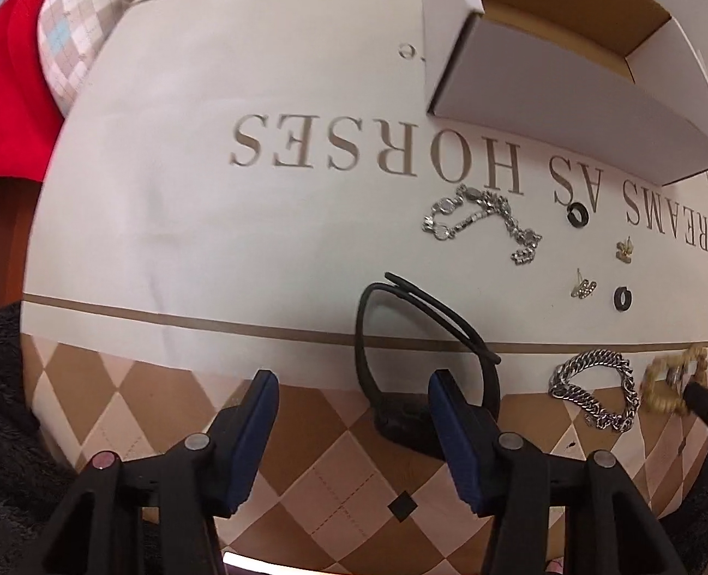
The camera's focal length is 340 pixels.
Input: which one is more distant the open white cardboard box at (x=569, y=99) or pixel (x=464, y=561)
Tell me briefly.
Output: Pixel (x=464, y=561) lies farther out.
Input: What distance is the worktop at (x=220, y=224) from the camera at? Tell me briefly.
Output: I'd estimate 14.1 cm.
Input: Estimate the true distance between the small silver earring at (x=583, y=288) and the worktop at (x=220, y=224). Tell me briefly.
Output: It comes to 18.2 cm.
Input: For this image, determine the depth of the small silver earring at (x=583, y=288). Tell me briefly.
Output: That's 14.5 cm.
Input: Give me the direct distance from the gold charm at (x=624, y=250) to the open white cardboard box at (x=569, y=99). Tell me briefly.
Output: Approximately 9.6 cm.
Input: How much distance separates the camera from the gold charm at (x=624, y=250)? Tell me briefly.
Output: The depth is 14.7 cm.
Input: Measure pixel (x=359, y=507) to pixel (x=503, y=459), straight line. Tell me briefly.
Output: I get 10.4 cm.
